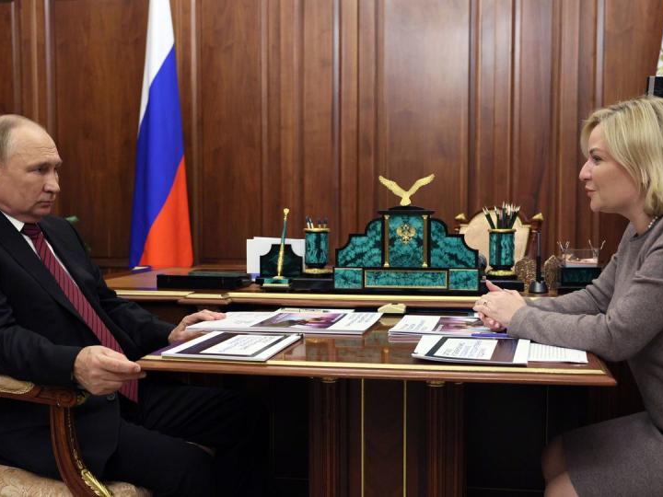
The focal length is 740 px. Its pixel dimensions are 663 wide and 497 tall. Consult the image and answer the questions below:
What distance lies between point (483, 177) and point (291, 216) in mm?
1093

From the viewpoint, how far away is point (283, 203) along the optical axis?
4205 millimetres

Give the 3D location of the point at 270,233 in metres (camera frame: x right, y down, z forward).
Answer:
(-0.35, -0.09, 4.23)

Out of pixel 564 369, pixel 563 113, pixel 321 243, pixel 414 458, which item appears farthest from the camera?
pixel 563 113

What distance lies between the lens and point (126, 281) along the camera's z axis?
304 cm

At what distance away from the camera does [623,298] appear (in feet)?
5.55

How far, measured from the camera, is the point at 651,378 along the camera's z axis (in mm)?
1789

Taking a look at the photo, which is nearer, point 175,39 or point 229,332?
point 229,332

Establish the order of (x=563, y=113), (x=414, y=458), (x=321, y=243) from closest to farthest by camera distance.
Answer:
(x=414, y=458) → (x=321, y=243) → (x=563, y=113)

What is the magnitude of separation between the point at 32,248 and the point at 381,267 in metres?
1.20

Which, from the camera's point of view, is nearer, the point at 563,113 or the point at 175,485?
the point at 175,485

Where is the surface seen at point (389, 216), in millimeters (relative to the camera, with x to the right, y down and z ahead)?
(209, -114, 2644)

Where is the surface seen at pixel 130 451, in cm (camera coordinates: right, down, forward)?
(-50, 51, 186)

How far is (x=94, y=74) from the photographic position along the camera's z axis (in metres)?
4.39

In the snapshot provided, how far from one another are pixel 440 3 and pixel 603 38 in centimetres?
87

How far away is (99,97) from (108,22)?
438 millimetres

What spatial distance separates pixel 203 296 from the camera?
269cm

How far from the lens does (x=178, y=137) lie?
4118 mm

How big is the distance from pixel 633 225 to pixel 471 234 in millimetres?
1376

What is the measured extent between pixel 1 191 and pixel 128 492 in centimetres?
89

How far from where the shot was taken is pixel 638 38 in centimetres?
383

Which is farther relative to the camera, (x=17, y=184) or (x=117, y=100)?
(x=117, y=100)

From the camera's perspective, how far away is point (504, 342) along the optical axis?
1.79 m
